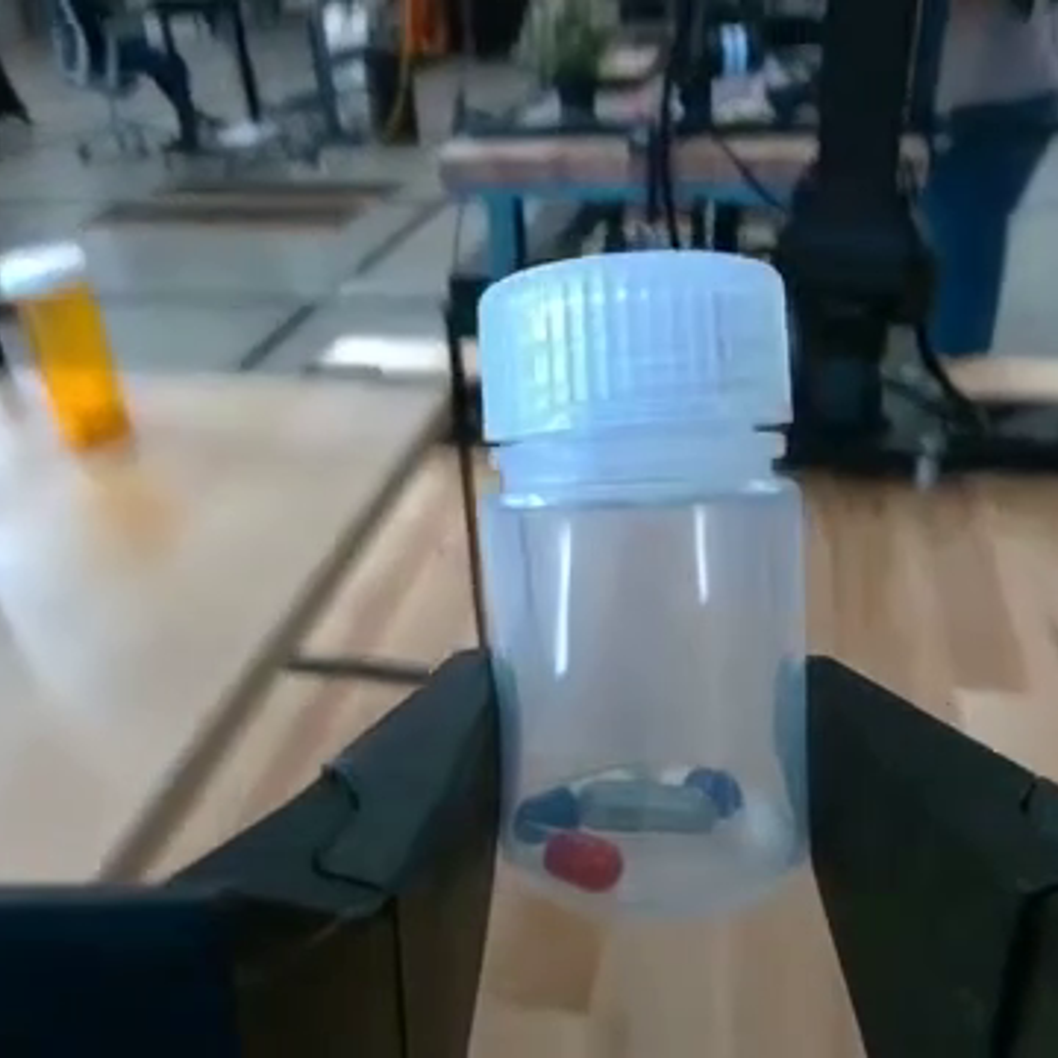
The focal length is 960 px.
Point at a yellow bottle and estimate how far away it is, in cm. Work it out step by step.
Pixel: (45, 289)
Endpoints: (34, 248), (92, 445)
Apparent span = √((92 − 34)² + (445 − 248)²) = 205 px
True span ≈ 6.6 cm
Distance from the camera = focal length × true span ÷ apparent span = 960 × 6.6 ÷ 205 = 30.9 cm
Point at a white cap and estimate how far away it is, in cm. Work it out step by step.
Pixel: (633, 339)
Endpoints: (479, 351), (787, 333)
Apparent span = √((787 − 479)² + (351 − 333)²) = 309 px
True span ≈ 3.1 cm
Distance from the camera = focal length × true span ÷ apparent span = 960 × 3.1 ÷ 309 = 9.6 cm
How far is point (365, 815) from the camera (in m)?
0.068
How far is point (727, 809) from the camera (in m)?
0.091
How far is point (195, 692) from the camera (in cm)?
21.8
